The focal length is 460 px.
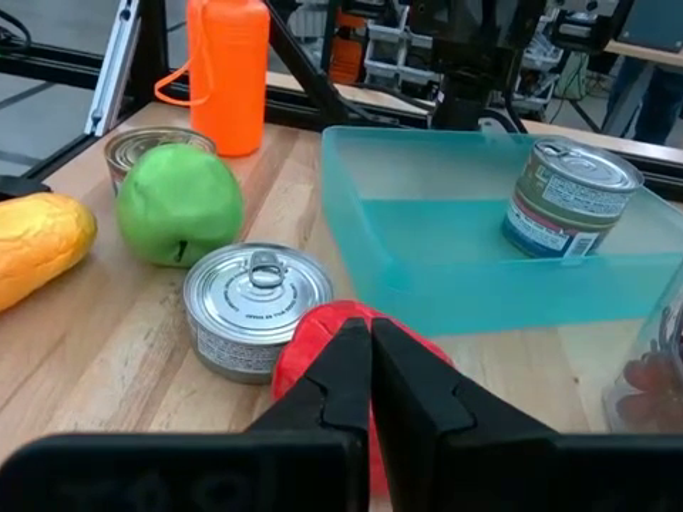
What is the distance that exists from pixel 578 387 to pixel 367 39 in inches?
79.93

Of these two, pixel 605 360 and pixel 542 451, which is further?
pixel 605 360

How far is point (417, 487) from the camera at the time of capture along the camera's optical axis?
6.8 centimetres

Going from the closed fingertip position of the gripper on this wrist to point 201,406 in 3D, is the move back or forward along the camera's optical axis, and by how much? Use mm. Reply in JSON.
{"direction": "forward", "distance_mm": 124}

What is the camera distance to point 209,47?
389 mm

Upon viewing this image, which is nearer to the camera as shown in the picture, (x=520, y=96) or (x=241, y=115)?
(x=241, y=115)

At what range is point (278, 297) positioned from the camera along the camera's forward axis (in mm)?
259

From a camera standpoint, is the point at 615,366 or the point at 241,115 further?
the point at 241,115

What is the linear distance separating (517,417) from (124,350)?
242 millimetres

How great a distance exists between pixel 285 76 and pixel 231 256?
42.1 cm

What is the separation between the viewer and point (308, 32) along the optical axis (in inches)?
94.42

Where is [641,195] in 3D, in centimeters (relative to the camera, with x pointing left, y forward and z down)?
(-23.9, 37.7, -4.9)

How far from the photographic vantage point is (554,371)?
29.2 centimetres

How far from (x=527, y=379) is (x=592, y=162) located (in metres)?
0.190

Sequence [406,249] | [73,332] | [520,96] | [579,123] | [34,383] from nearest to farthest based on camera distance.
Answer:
[34,383] → [73,332] → [406,249] → [520,96] → [579,123]

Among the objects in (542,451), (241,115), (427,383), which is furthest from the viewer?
(241,115)

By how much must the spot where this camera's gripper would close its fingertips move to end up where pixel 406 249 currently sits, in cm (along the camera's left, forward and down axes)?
(-4.6, 26.5, -2.4)

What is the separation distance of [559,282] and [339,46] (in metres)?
2.344

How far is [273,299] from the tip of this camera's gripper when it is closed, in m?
0.155

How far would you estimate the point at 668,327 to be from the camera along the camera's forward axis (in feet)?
0.782

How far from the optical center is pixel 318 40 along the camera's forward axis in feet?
7.883

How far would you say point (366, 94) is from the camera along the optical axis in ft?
2.111

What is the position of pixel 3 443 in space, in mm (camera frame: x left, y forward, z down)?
(154, 200, 85)

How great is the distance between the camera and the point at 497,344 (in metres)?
0.304

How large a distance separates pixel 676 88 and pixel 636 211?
2227 mm

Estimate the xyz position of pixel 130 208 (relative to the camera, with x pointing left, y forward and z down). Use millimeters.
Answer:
(128, 271, -29)

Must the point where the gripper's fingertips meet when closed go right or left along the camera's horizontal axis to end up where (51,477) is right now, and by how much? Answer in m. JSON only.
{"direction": "left", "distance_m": 0.028}
